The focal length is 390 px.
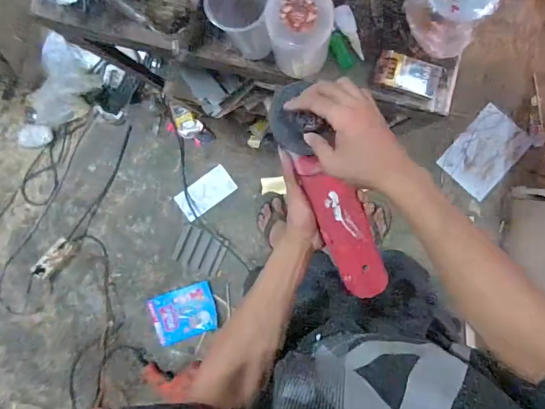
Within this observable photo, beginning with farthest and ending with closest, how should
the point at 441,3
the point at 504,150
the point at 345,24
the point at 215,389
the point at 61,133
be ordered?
1. the point at 61,133
2. the point at 504,150
3. the point at 345,24
4. the point at 441,3
5. the point at 215,389

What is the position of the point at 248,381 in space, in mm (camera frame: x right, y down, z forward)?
(-24, 185, 444)

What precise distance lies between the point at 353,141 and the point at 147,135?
119.5 centimetres

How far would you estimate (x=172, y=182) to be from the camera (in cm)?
144.8

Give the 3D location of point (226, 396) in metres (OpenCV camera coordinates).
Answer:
(-0.045, 0.197, 0.439)

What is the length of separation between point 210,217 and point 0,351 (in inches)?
34.92

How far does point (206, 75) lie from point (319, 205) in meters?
0.508

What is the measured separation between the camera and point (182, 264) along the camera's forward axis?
1460 millimetres

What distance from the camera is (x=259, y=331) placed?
1.523ft

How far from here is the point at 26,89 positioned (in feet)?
4.833

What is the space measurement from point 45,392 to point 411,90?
1.628m

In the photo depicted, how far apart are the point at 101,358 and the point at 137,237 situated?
458mm

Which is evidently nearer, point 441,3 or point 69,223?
point 441,3

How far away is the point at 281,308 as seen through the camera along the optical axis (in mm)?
484

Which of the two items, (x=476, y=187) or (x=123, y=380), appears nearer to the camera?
(x=476, y=187)

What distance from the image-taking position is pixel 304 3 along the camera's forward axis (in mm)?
477

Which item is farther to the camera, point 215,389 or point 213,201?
point 213,201

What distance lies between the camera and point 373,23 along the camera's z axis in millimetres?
635

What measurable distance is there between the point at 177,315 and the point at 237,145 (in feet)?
2.123

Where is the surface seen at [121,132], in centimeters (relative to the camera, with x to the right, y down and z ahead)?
(-53.9, -26.5, 143.9)

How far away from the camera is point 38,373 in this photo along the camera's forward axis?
60.74 inches

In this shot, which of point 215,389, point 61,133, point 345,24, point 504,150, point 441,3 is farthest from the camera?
point 61,133

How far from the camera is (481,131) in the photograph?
1345 millimetres
